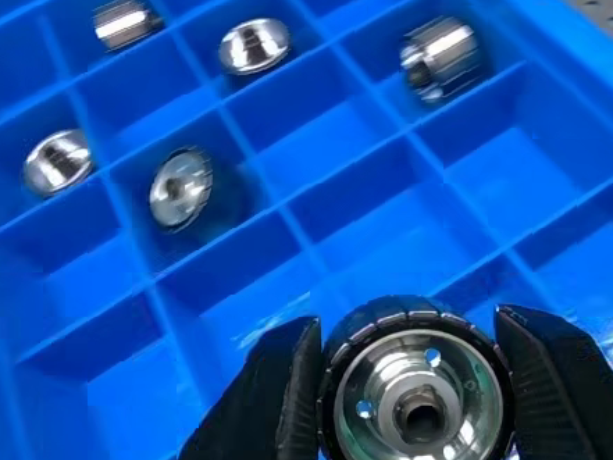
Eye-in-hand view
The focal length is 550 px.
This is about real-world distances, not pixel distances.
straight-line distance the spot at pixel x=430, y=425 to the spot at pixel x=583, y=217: 11.3 centimeters
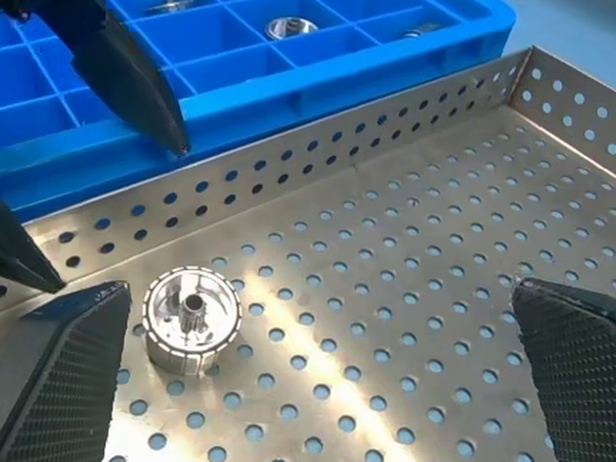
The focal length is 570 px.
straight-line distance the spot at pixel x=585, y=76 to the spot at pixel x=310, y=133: 17.6 centimeters
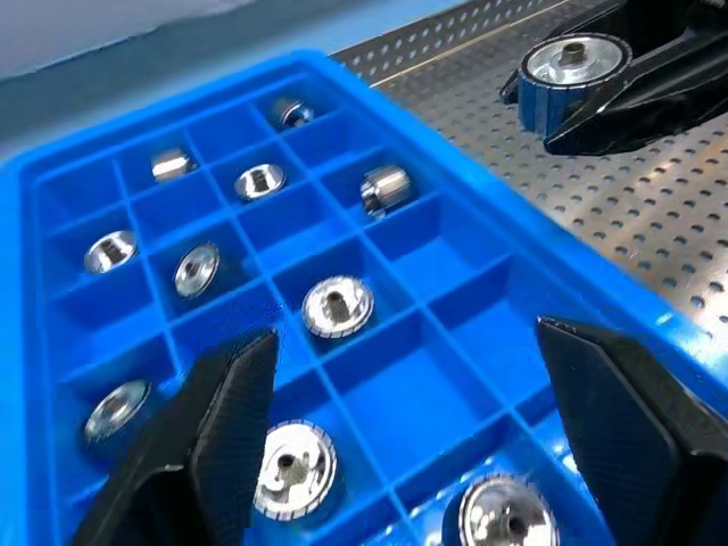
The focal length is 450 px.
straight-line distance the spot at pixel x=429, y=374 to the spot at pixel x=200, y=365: 14.7 centimeters
